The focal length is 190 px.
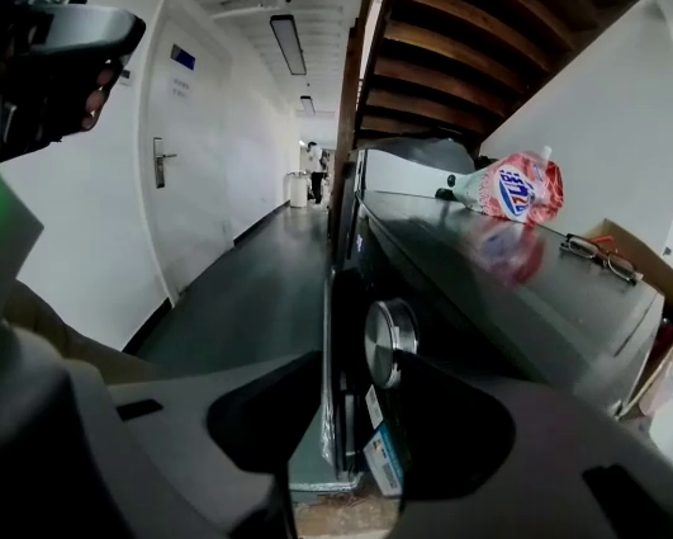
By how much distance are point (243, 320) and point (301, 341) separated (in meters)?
0.43

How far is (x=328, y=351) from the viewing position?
10.40 inches

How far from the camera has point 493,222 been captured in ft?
0.89

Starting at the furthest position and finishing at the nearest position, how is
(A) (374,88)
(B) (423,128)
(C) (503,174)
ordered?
(B) (423,128) > (A) (374,88) > (C) (503,174)

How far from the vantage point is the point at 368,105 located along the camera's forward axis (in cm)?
121.0

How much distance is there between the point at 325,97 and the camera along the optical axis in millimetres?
3121

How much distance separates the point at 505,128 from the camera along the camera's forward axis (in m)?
1.04

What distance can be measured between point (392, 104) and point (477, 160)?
81.5cm

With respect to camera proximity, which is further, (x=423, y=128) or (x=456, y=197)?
(x=423, y=128)

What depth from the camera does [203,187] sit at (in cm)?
148.7

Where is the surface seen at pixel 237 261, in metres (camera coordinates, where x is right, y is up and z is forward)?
(-1.030, 0.074, 1.901)

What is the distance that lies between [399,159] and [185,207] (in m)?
1.61

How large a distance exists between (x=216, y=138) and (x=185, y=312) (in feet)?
5.25

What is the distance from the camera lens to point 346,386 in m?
0.24

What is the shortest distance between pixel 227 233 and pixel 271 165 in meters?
1.95

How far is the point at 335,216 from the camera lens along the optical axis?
6.291 feet

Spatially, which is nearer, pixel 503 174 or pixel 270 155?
pixel 503 174

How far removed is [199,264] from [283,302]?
911 mm

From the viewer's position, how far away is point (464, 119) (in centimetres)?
118.8

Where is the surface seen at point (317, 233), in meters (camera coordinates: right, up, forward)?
(-0.288, 0.529, 2.833)

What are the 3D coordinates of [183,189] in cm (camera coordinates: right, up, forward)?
(-121.5, 60.8, 123.4)

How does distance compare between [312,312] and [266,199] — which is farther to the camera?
[266,199]

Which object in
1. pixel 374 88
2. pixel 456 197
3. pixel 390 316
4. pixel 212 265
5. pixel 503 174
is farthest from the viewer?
pixel 212 265
